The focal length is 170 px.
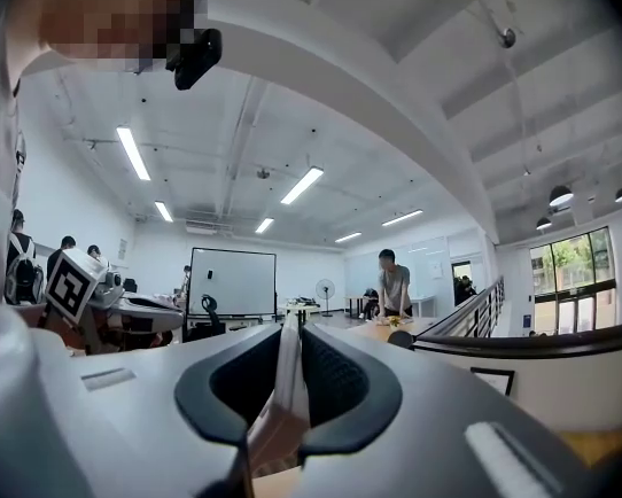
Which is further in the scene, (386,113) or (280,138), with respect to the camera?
(280,138)

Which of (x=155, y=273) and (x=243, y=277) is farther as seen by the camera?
(x=155, y=273)

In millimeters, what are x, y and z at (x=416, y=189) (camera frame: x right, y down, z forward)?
(3059, -1681, 4515)

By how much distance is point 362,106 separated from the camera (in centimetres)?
77.5

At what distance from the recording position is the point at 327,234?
6.86 metres

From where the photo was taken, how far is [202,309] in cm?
199.5

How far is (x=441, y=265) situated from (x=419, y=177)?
2644mm

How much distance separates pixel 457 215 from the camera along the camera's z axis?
167.20 inches

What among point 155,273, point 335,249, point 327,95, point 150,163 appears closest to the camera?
point 327,95

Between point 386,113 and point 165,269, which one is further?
point 165,269

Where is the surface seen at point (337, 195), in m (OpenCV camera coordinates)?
(0.778, -1.514, 4.798)

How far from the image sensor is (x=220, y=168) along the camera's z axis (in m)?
3.06

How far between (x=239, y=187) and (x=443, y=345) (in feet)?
14.83

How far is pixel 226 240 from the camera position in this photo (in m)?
5.45

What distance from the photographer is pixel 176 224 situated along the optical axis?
477.7 centimetres

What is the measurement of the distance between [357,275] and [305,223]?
289.1 cm

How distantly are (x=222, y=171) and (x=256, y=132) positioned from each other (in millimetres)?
1229

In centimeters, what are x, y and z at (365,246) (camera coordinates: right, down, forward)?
(215.5, -10.8, 674.6)

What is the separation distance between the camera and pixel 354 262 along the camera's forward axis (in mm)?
6995

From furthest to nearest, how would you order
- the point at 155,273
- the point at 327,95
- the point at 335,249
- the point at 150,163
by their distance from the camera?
the point at 335,249, the point at 155,273, the point at 150,163, the point at 327,95

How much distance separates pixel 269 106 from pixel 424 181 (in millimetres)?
4207

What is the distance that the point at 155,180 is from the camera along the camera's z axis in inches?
116.32

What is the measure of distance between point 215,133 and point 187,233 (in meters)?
3.94
